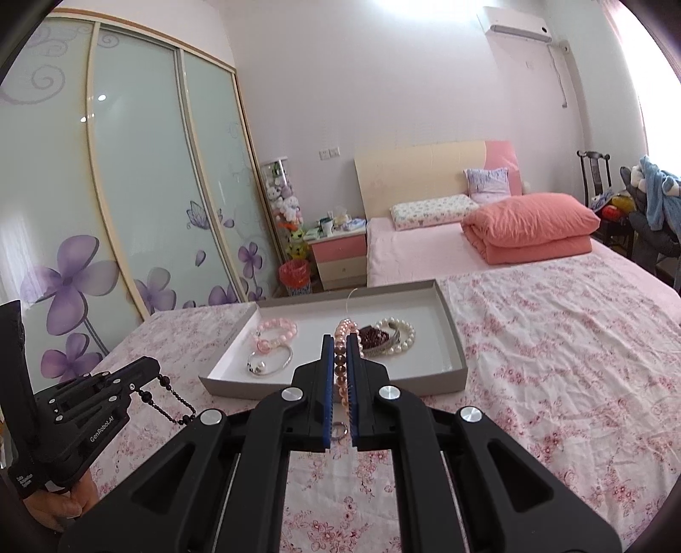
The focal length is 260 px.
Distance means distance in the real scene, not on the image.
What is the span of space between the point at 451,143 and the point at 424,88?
1.791 feet

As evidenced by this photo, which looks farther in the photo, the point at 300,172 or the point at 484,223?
the point at 300,172

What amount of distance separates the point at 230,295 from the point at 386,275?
41.04 inches

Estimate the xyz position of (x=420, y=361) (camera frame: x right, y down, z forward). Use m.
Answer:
(0.095, 0.101, 0.289)

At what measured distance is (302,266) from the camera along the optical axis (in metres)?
2.154

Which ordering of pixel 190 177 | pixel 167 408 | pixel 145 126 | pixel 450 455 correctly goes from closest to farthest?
pixel 450 455
pixel 167 408
pixel 145 126
pixel 190 177

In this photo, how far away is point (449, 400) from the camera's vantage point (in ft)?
0.749

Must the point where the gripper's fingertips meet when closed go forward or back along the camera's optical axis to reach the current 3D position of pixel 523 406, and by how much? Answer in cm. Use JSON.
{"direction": "forward", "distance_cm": 5.7}

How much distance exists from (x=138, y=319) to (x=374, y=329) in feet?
3.406

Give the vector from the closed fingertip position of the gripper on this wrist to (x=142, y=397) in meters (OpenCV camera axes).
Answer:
(-0.171, 0.068, 0.031)

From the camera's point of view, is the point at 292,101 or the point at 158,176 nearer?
the point at 158,176

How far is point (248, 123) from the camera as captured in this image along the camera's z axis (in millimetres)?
2028

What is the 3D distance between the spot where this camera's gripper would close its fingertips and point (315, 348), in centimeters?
24.2

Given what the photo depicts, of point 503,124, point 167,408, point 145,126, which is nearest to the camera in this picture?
point 167,408

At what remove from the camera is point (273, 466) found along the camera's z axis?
0.049 meters

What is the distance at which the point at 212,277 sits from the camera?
1.483 meters

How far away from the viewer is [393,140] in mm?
1976

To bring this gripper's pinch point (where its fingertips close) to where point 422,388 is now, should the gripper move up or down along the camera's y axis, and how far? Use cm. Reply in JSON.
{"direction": "down", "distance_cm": 7.5}

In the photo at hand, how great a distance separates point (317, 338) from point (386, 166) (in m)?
1.960

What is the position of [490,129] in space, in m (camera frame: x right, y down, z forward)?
(1.339, -1.300, 1.785)

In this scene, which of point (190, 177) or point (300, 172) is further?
point (300, 172)

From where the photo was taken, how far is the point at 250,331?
1.420ft

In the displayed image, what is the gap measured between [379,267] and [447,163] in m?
1.282

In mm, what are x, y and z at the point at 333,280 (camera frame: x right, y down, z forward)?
(-59, 39, 2170)

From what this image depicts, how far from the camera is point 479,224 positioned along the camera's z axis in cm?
114.0

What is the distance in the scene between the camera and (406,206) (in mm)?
1966

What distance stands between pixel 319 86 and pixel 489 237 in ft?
6.192
